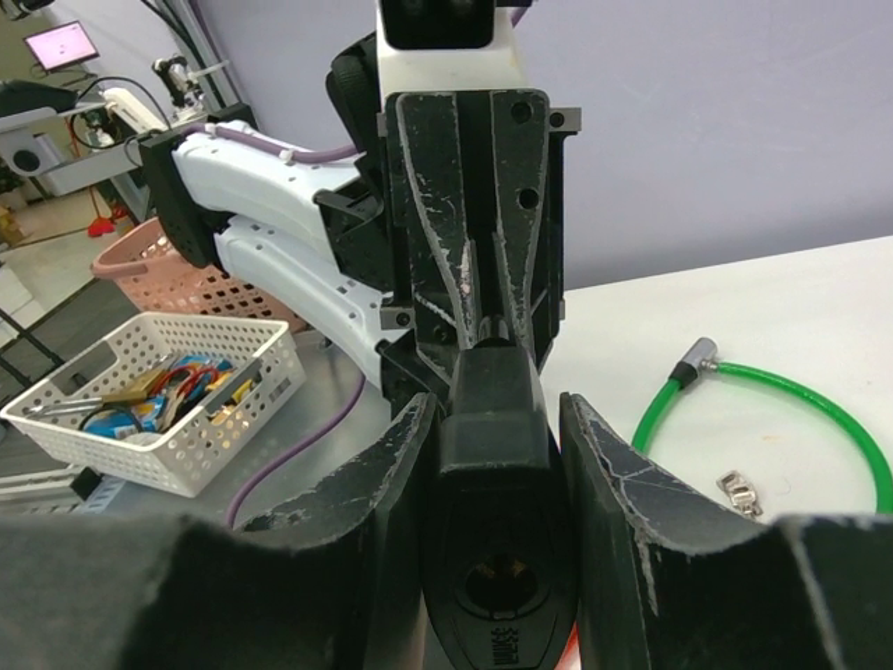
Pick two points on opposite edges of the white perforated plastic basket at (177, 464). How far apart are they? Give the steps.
True span: about 26.7 cm
Opposite edges: (79, 464), (284, 324)
Span in pixels = sqrt((284 - 79)^2 + (464 - 324)^2) = 248 px
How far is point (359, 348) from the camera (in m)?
0.472
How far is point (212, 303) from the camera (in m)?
0.816
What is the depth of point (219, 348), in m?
0.780
